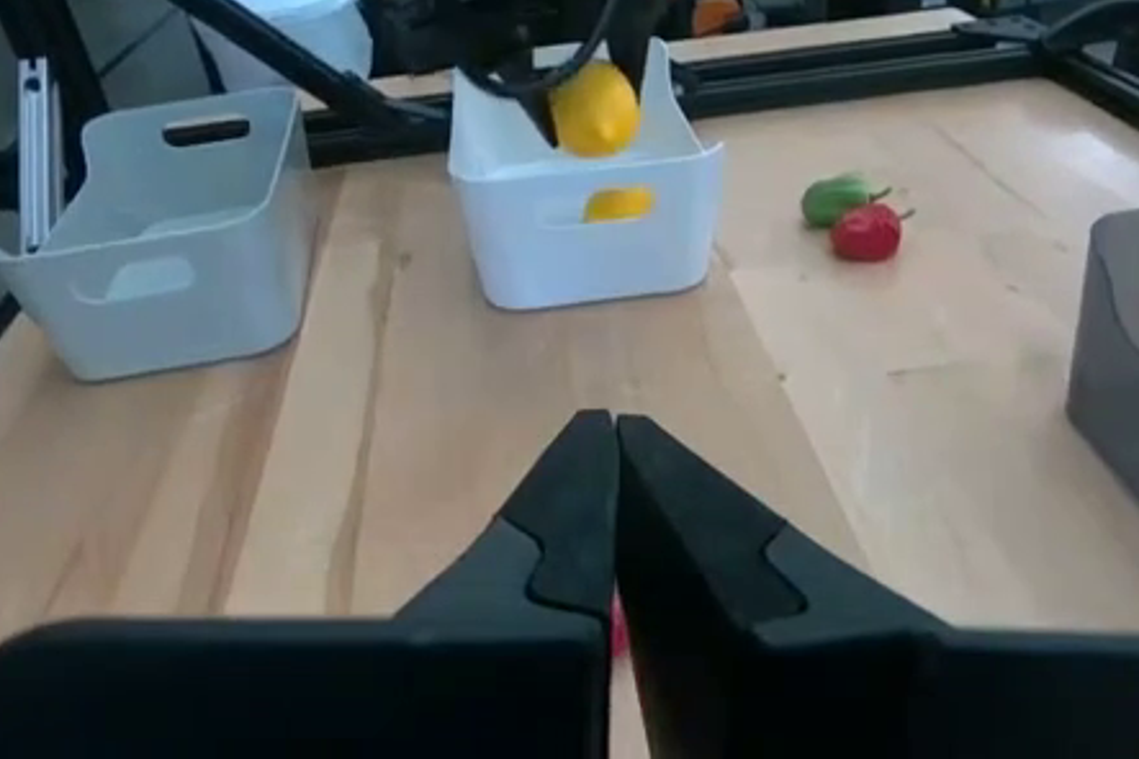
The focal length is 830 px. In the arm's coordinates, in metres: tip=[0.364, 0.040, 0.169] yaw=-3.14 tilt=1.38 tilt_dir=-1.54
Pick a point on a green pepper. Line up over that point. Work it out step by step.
Green pepper: pixel (836, 194)
Going straight down, the gripper lands: below the image
Error right in the image ≈ 0.133 m
Error up in the image ≈ 0.348 m
Image right, in the arm's axes = (cos(yaw), sin(yaw)) = (cos(-3.14), sin(-3.14)) = (-1.000, -0.002)
Image up, in the arm's axes = (-sin(yaw), cos(yaw)) = (0.002, -1.000)
Move = error right × image right + error up × image up = 0.133 × (-1.000, -0.002) + 0.348 × (0.002, -1.000) = (-0.132, -0.348) m
New position = tip + move = (0.364, 0.040) + (-0.132, -0.348) = (0.232, -0.308) m
Length of the move = √((-0.132)² + (-0.348)²) = 0.372 m
Lined up to begin with (within 0.02 m)? 0.372 ≥ 0.02, so no
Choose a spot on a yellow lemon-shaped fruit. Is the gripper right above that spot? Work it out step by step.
Yellow lemon-shaped fruit: pixel (592, 101)
Going straight down, the gripper lands: below the image
Error right in the image ≈ 0.004 m
Error up in the image ≈ 0.344 m
Image right, in the arm's axes = (cos(yaw), sin(yaw)) = (cos(-3.14), sin(-3.14)) = (-1.000, -0.002)
Image up, in the arm's axes = (-sin(yaw), cos(yaw)) = (0.002, -1.000)
Move = error right × image right + error up × image up = 0.004 × (-1.000, -0.002) + 0.344 × (0.002, -1.000) = (-0.003, -0.344) m
New position = tip + move = (0.364, 0.040) + (-0.003, -0.344) = (0.361, -0.304) m
Length of the move = √((-0.003)² + (-0.344)²) = 0.344 m
Lined up (within 0.02 m)? 0.344 ≥ 0.02, so no
